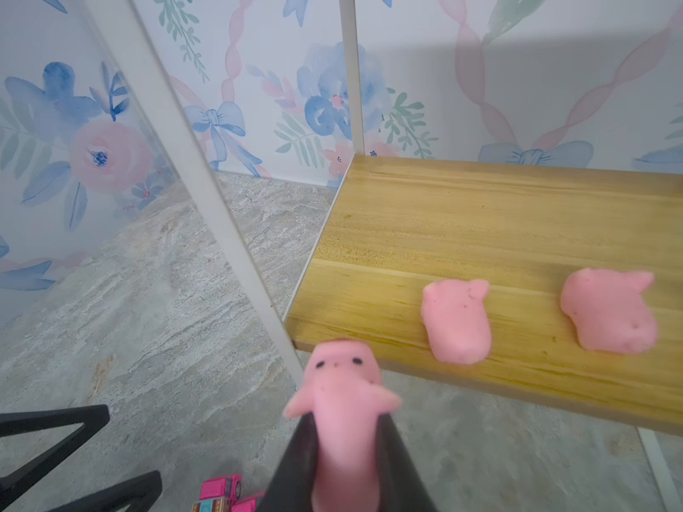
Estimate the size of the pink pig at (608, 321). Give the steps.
True size ≈ 3.8 cm
Opposite edges: (607, 350), (610, 269)
Apparent size = √((610 − 607)² + (350 − 269)²) = 81 px
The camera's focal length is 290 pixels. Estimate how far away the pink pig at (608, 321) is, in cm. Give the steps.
Depth = focal length × true size ÷ apparent size = 290 × 3.8 ÷ 81 = 13.6 cm
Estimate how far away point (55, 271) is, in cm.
49.0
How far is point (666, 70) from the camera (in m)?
0.320
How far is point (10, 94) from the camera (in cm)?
40.5
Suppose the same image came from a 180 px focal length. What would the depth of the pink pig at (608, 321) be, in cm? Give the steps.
Depth = focal length × true size ÷ apparent size = 180 × 3.8 ÷ 81 = 8.4 cm
